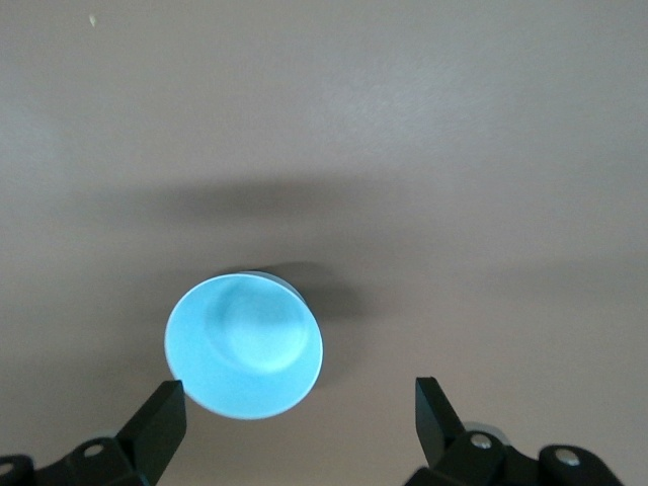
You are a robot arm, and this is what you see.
Question: Do you know how wide the blue bowl is?
Options: 0.12m | 0.63m | 0.36m | 0.21m
Answer: 0.12m

Question: What is the distance between the camera and the blue bowl?
Options: 0.24m | 0.35m
Answer: 0.35m

